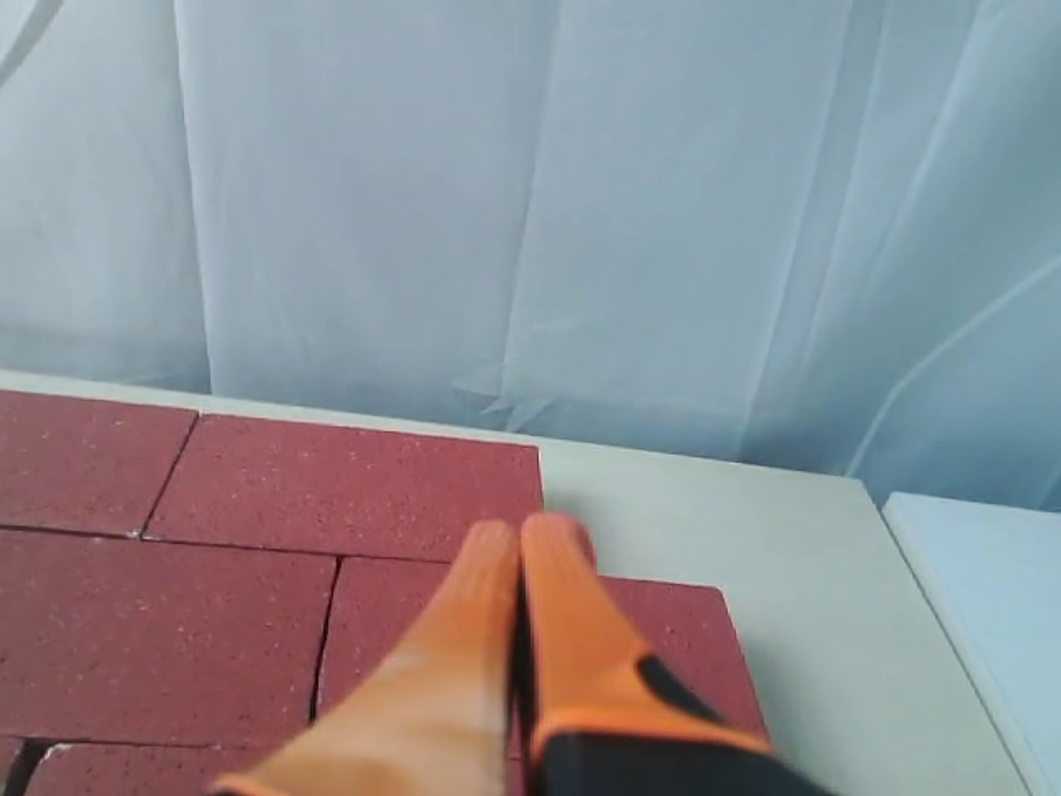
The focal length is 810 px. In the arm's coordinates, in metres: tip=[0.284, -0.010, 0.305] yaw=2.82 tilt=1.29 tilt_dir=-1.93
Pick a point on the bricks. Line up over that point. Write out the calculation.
Bricks: pixel (350, 481)
Spot straight below the gripper: below the picture
Error right in the picture ~ -0.070 m
Error up in the picture ~ 0.308 m
Picture right, in the arm's axes = (cos(yaw), sin(yaw)) = (cos(2.82), sin(2.82)) = (-0.949, 0.316)
Picture up, in the arm's axes = (-sin(yaw), cos(yaw)) = (-0.316, -0.949)
Move = error right * picture right + error up * picture up = -0.070 * (-0.949, 0.316) + 0.308 * (-0.316, -0.949) = (-0.031, -0.314) m
New position = tip + move = (0.284, -0.010) + (-0.031, -0.314) = (0.253, -0.324) m
Length of the move = sqrt((-0.031)**2 + (-0.314)**2) = 0.316 m
Lined up to begin with (within 0.02 m)? 0.316 >= 0.02, so no
